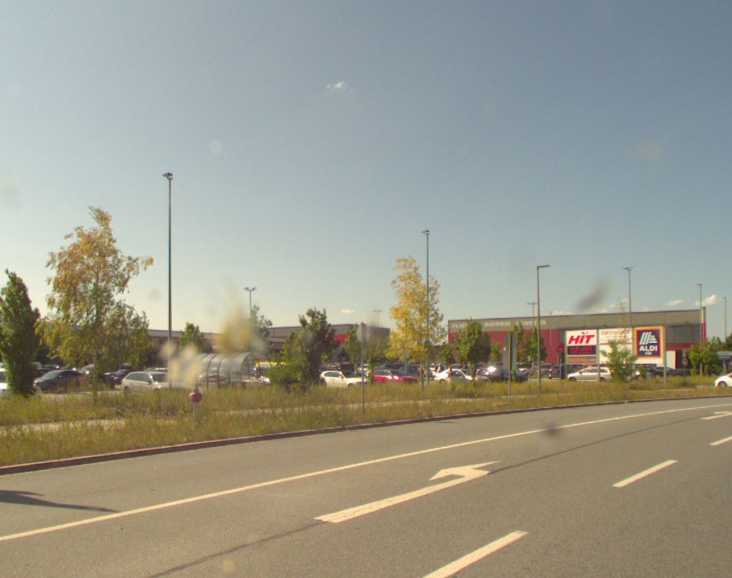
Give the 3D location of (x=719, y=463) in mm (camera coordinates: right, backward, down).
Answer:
(5132, -10224, 2596)

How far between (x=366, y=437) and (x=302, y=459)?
3.59m

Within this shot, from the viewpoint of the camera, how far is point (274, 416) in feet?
47.2

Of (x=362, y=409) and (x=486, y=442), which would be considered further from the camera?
(x=362, y=409)

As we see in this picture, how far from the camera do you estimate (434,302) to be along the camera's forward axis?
32731mm

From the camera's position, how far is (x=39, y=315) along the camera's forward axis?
22556 millimetres

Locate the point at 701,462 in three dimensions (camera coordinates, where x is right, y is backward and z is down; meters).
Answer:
(4.89, -10.24, 2.59)

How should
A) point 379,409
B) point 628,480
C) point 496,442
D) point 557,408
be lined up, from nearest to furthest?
point 628,480
point 496,442
point 379,409
point 557,408

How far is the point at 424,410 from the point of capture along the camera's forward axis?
1926 cm

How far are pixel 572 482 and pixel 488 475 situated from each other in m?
1.00

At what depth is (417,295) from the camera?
32.6 meters

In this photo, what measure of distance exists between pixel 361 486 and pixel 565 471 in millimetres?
3178

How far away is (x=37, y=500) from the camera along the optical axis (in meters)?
6.46

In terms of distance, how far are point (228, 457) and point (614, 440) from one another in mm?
7472

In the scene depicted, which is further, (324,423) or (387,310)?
(387,310)

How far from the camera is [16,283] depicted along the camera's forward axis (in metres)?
22.4

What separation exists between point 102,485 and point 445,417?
12.6 meters

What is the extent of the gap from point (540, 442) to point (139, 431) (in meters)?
7.54

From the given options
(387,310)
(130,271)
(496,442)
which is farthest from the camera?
(387,310)

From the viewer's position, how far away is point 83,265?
60.4ft

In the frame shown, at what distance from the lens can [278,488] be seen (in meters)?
7.52

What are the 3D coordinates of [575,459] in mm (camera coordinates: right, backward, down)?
(3106, -10177, 2592)

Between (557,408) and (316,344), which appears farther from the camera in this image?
(316,344)
